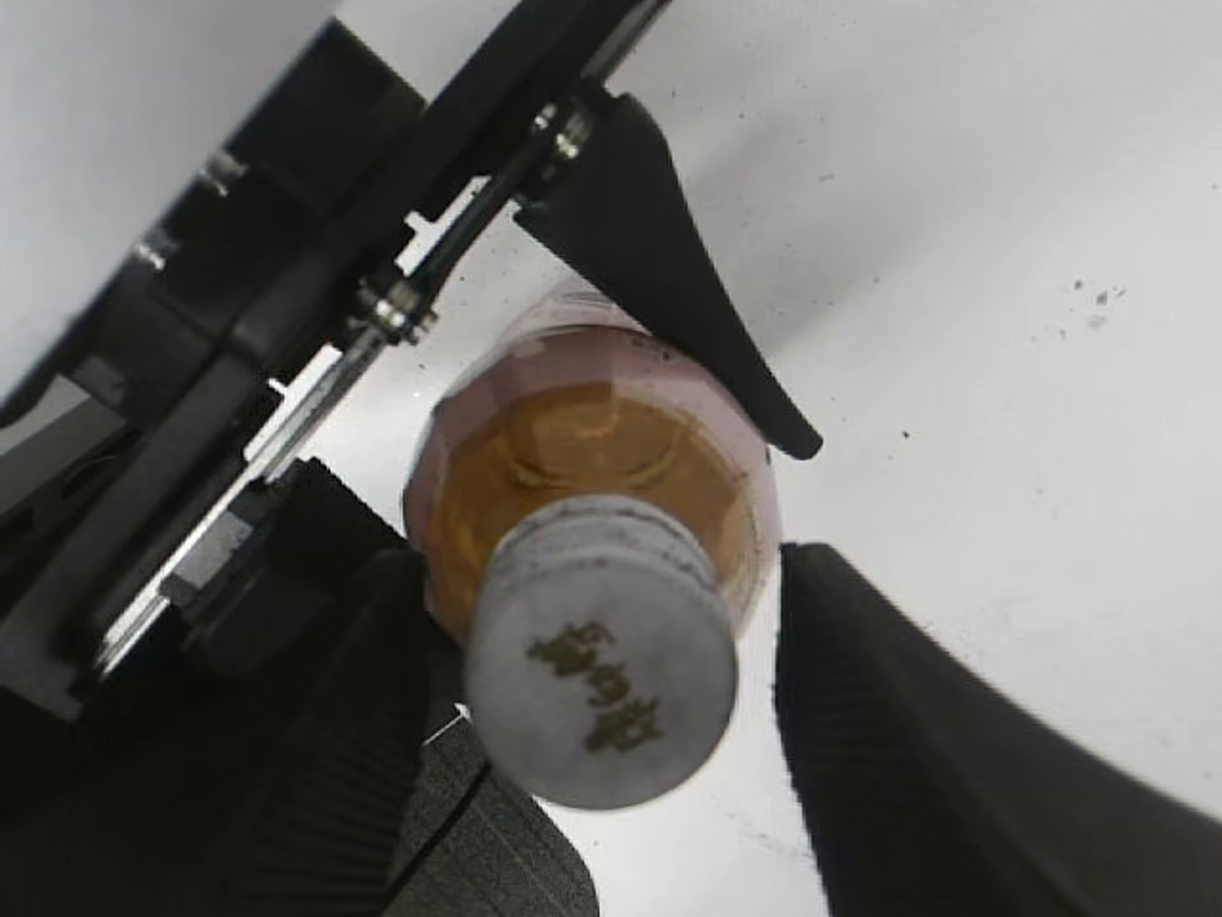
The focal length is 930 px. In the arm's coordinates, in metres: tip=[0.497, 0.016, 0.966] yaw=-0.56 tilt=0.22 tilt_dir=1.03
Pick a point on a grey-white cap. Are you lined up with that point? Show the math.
Grey-white cap: pixel (602, 677)
Going straight down, the gripper lands at: (606, 619)
Error right in the image ~ -0.001 m
Error up in the image ~ 0.003 m
Image right, in the arm's axes = (cos(yaw), sin(yaw)) = (cos(-0.56), sin(-0.56)) = (0.847, -0.531)
Image up, in the arm's axes = (-sin(yaw), cos(yaw)) = (0.531, 0.847)
Move = error right * image right + error up * image up = -0.001 * (0.847, -0.531) + 0.003 * (0.531, 0.847) = (0.001, 0.003) m
Target = tip + move = (0.497, 0.016) + (0.001, 0.003) = (0.498, 0.019) m
Length of the move = sqrt(0.001**2 + 0.003**2) = 0.003 m
Lined up (within 0.02 m)? 0.003 < 0.02, so yes
